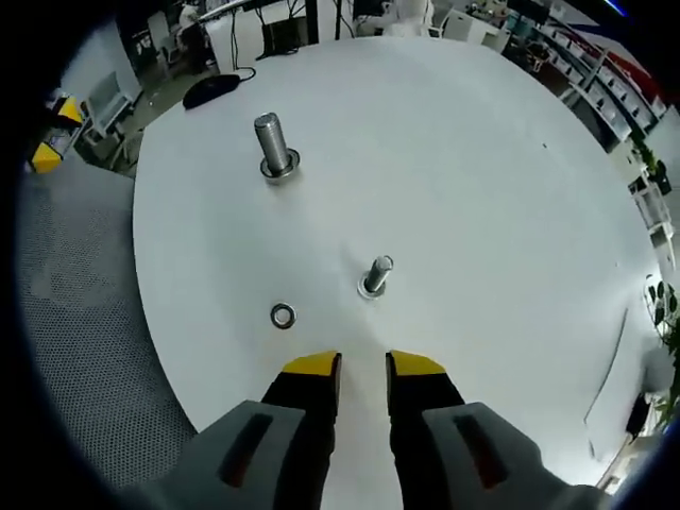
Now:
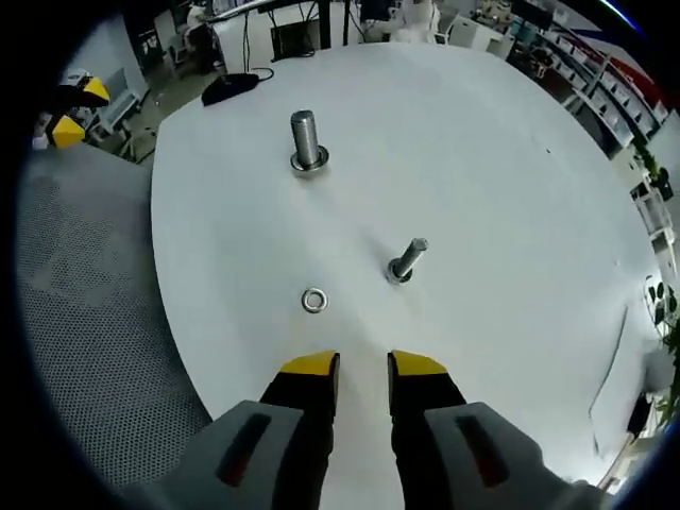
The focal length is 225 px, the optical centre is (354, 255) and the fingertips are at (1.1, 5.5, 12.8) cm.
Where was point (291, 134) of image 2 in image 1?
[257, 139]
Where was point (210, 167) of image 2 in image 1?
[187, 174]
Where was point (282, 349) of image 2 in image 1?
[257, 363]
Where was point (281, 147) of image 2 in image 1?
[253, 151]
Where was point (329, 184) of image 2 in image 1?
[302, 190]
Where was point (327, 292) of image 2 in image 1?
[296, 306]
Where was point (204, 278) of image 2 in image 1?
[180, 290]
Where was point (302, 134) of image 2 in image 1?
[268, 139]
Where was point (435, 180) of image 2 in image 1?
[418, 179]
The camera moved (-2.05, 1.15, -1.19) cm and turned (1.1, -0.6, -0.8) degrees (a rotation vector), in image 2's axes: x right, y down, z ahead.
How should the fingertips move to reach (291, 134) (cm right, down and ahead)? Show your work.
In image 1: (257, 139)
Lens distortion: too large to triangulate
Depth ≈ 23.1 cm
Right of the camera ≈ -7.5 cm
Down from the camera ≈ -14.3 cm
From the fingertips = (right, down, depth) - fingertips = (-7.5, -14.3, 23.1) - (1.1, 5.5, 12.8) = (-8.6, -19.8, 10.3) cm
Would closing now pinch that exact spot? no
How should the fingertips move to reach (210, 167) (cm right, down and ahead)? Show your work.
In image 1: (187, 174)
Lens distortion: too large to triangulate
Depth ≈ 21.4 cm
Right of the camera ≈ -17.3 cm
Down from the camera ≈ -10.5 cm
From the fingertips = (right, down, depth) - fingertips = (-17.3, -10.5, 21.4) - (1.1, 5.5, 12.8) = (-18.4, -16.0, 8.6) cm
Would closing now pinch that exact spot? no
